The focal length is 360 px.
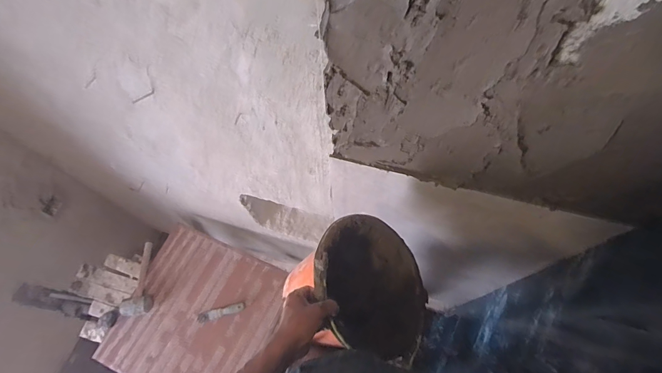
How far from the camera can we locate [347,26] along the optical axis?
1.528 feet

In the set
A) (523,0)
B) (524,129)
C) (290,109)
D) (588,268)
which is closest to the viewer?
(523,0)

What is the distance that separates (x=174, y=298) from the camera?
59.93 inches

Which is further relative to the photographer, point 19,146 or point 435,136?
point 19,146

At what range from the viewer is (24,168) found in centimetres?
147.2

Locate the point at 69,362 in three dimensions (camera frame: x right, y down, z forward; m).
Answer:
(-1.323, 0.890, 1.833)

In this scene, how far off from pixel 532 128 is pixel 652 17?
0.664ft

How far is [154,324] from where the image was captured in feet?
4.829

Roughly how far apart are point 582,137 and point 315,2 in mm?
424

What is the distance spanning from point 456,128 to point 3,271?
2.012m

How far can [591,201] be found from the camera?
2.230 ft

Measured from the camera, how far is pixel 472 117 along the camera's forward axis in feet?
1.802

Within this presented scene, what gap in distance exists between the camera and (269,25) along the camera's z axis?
1.680 ft

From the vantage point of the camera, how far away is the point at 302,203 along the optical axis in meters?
1.147

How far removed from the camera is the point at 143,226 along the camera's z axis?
2.084 meters

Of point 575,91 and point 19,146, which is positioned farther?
point 19,146

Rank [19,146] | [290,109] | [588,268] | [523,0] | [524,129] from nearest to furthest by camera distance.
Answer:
[523,0], [524,129], [290,109], [588,268], [19,146]

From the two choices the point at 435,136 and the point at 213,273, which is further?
the point at 213,273

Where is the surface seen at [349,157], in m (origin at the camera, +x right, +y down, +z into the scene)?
(0.039, -0.061, 0.761)

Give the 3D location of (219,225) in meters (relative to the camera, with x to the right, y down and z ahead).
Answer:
(-0.554, 0.195, 1.808)

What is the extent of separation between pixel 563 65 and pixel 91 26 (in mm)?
742

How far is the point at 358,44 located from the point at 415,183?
36.8 centimetres

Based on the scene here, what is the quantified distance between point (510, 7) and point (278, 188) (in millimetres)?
799
